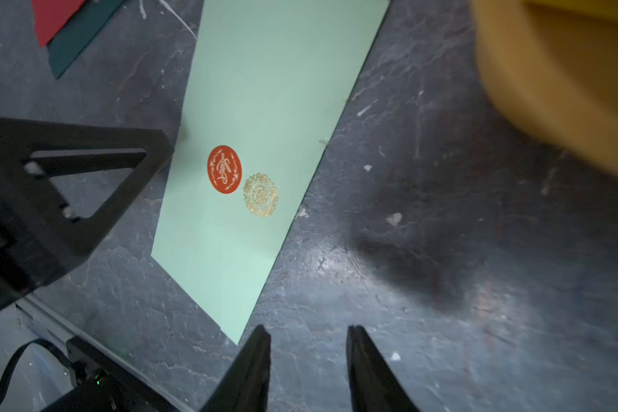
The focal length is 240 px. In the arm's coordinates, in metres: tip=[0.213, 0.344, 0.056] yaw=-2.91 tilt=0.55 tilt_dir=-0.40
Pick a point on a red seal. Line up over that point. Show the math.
Red seal: at (223, 166)
Spot straight below the gripper: (348, 284)
Offset right in the image ≈ -0.087 m
Offset up in the image ≈ 0.061 m
Image right, in the arm's axes = (cos(yaw), sin(yaw)) = (cos(-2.91), sin(-2.91)) = (-0.973, -0.230)
Image up, in the arm's axes = (-sin(yaw), cos(yaw)) = (0.230, -0.973)
Move = offset right * image right + offset up * image up = -0.087 * (-0.973, -0.230) + 0.061 * (0.230, -0.973) = (0.099, -0.039) m
New position = tip + move = (0.213, 0.344) + (0.099, -0.039) = (0.312, 0.305) m
Length of the move = sqrt(0.099^2 + (-0.039)^2) = 0.106 m
Lined up before the move (within 0.02 m)? 0.106 >= 0.02, so no
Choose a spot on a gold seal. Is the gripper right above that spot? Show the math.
Gold seal: at (261, 196)
Spot straight below the gripper: (348, 284)
Offset right in the image ≈ -0.058 m
Offset up in the image ≈ 0.043 m
Image right, in the arm's axes = (cos(yaw), sin(yaw)) = (cos(-2.91), sin(-2.91)) = (-0.973, -0.230)
Image up, in the arm's axes = (-sin(yaw), cos(yaw)) = (0.230, -0.973)
Move = offset right * image right + offset up * image up = -0.058 * (-0.973, -0.230) + 0.043 * (0.230, -0.973) = (0.066, -0.028) m
New position = tip + move = (0.213, 0.344) + (0.066, -0.028) = (0.279, 0.316) m
Length of the move = sqrt(0.066^2 + (-0.028)^2) = 0.072 m
Lined up (within 0.02 m)? 0.072 >= 0.02, so no
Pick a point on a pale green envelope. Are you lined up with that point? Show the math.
Pale green envelope: at (285, 42)
Spot straight below the gripper: (348, 284)
Offset right in the image ≈ -0.037 m
Offset up in the image ≈ 0.123 m
Image right, in the arm's axes = (cos(yaw), sin(yaw)) = (cos(-2.91), sin(-2.91)) = (-0.973, -0.230)
Image up, in the arm's axes = (-sin(yaw), cos(yaw)) = (0.230, -0.973)
Move = offset right * image right + offset up * image up = -0.037 * (-0.973, -0.230) + 0.123 * (0.230, -0.973) = (0.064, -0.111) m
New position = tip + move = (0.213, 0.344) + (0.064, -0.111) = (0.277, 0.233) m
Length of the move = sqrt(0.064^2 + (-0.111)^2) = 0.128 m
Lined up (within 0.02 m)? 0.128 >= 0.02, so no
